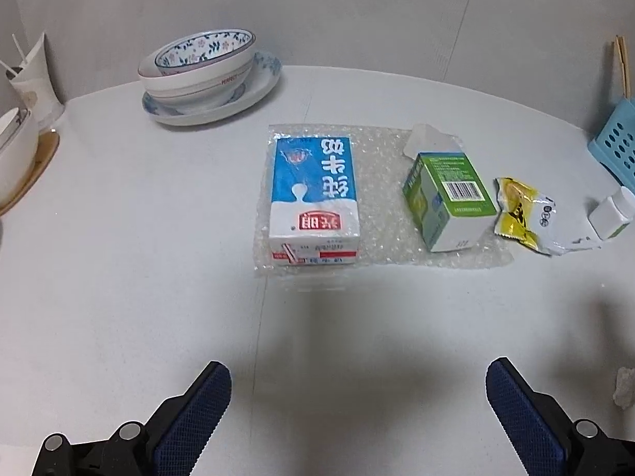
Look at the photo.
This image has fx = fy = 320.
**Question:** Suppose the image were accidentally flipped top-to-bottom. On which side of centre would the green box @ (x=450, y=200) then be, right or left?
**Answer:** right

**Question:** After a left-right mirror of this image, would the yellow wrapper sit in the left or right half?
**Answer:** left

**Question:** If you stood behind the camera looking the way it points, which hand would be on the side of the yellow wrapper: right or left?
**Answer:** right

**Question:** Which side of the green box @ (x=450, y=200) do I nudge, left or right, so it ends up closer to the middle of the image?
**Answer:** right

